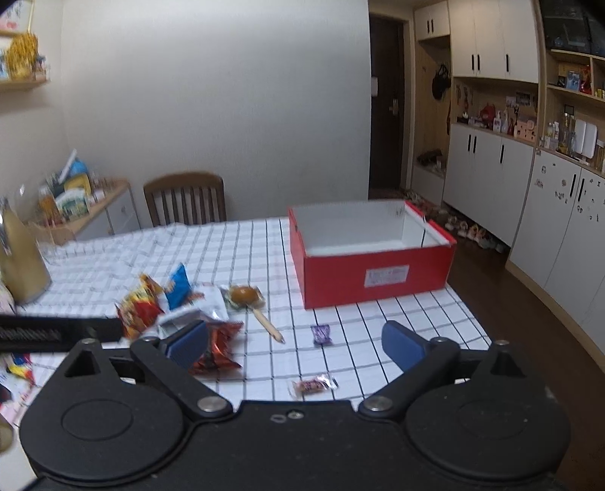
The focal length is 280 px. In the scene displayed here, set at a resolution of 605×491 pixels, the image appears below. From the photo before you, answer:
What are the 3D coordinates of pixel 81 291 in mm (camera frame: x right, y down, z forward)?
(-513, 79, 523)

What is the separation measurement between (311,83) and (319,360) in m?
1.271

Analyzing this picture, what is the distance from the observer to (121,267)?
1.971 feet

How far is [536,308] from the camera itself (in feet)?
4.501

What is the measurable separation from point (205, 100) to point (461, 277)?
1.931 metres

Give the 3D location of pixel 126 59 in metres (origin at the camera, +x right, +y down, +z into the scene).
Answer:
(-0.832, -0.969, 0.919)

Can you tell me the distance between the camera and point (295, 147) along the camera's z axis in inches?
52.64

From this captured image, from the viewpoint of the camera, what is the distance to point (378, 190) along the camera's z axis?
3.170 m

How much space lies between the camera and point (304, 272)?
1.434ft

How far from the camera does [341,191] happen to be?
59.03 inches

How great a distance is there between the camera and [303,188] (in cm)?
145.7

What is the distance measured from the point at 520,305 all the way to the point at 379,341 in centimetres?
171.7

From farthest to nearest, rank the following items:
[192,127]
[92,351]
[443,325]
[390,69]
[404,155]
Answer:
[404,155] > [390,69] > [192,127] > [443,325] > [92,351]

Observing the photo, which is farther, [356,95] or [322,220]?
[356,95]

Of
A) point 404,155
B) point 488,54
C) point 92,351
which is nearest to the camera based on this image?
point 92,351

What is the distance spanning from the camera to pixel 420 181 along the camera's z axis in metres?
2.855

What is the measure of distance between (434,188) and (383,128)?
0.906 m

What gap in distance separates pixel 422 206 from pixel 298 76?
201.4 cm

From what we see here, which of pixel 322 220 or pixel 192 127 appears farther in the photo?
pixel 192 127

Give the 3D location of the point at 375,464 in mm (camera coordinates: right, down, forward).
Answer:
(14, 37, 39)

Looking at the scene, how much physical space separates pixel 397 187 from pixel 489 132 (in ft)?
5.156

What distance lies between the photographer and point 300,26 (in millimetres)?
1009

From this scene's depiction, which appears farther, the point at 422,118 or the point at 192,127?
the point at 422,118
